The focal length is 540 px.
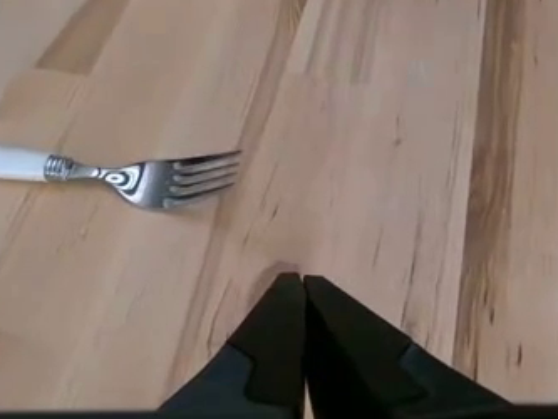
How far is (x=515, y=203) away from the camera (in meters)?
0.22

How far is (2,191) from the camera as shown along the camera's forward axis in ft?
0.76

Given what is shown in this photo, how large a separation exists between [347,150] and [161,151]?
8.1 centimetres

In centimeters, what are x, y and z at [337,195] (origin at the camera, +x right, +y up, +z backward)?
(2.3, 0.6, -22.2)

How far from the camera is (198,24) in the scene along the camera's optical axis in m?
0.28

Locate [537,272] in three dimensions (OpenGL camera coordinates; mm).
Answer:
(94, -23, -202)

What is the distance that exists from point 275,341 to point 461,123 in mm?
188

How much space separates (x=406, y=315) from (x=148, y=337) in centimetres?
9.4

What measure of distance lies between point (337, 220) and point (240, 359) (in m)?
0.15

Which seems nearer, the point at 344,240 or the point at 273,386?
the point at 273,386

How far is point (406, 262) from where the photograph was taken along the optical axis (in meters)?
0.21

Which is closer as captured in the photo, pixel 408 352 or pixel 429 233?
pixel 408 352

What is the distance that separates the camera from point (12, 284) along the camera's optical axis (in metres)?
0.21

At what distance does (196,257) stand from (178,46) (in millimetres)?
117

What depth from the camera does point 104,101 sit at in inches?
9.97

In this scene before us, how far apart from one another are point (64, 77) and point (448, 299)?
0.20m

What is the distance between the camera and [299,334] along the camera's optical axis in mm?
77

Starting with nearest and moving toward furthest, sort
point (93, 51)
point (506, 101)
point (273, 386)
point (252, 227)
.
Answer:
point (273, 386) → point (252, 227) → point (506, 101) → point (93, 51)

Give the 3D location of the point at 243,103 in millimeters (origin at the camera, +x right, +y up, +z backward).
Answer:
(-16, 49, -248)

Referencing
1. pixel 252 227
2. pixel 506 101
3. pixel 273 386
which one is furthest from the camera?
pixel 506 101

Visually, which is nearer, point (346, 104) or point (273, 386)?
point (273, 386)

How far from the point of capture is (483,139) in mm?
231

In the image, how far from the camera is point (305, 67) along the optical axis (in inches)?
10.08
